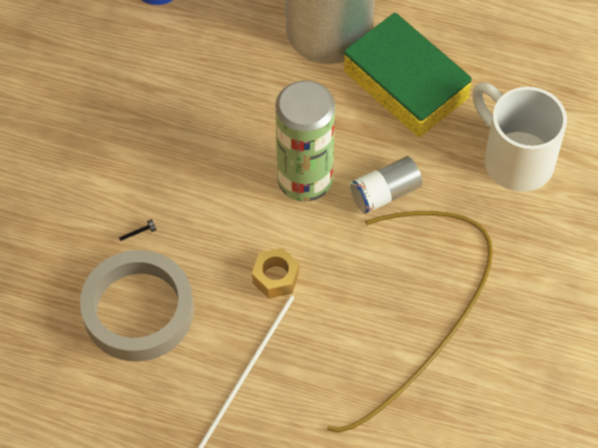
**Along the viewing direction, how far away is the can near (305, 140)? Use feet.**
About 4.6 feet

**If you measured straight from the mug near (522, 126) to pixel (432, 295) with a ruler, what would you get? Use feet.**
About 0.6 feet

**what is distance between pixel (71, 148) and pixel (428, 37)
Use feet.**
About 1.2 feet

**Need depth of the battery near (386, 184) from the camera. Use feet.**
About 4.8 feet

